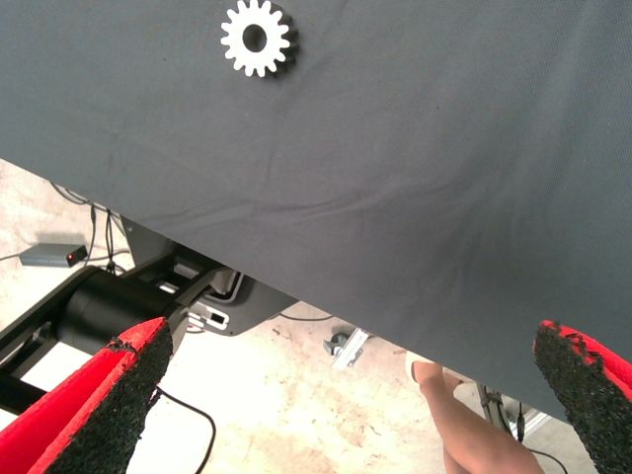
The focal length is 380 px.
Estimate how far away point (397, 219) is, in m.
0.275
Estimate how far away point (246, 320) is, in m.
1.191
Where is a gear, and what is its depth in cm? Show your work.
Location: (258, 39)
Edges: (222, 38), (288, 38)
Span in pixels = 288 - 222 = 66 px
Physical span ≈ 3.9 cm
Depth = focal length * physical span / span in pixels = 380 * 3.9 / 66 = 22.5 cm
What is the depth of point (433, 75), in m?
0.229
